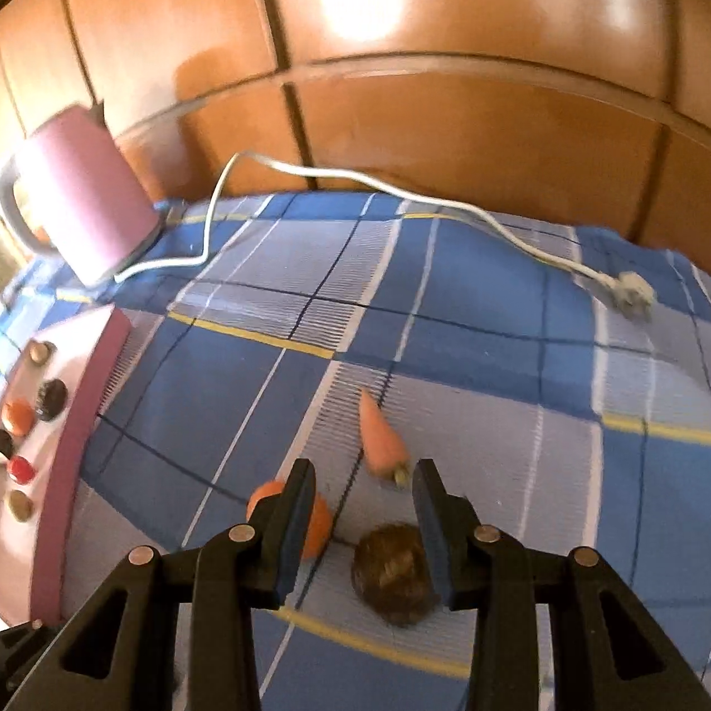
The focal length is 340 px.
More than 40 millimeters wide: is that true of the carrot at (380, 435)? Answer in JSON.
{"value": false}
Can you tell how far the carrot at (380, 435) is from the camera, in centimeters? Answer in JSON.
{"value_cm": 17.4}
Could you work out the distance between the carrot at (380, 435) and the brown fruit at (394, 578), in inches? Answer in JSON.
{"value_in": 2.9}
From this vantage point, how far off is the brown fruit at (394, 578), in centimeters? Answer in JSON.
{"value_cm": 12.3}
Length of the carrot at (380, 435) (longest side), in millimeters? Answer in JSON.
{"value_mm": 47}
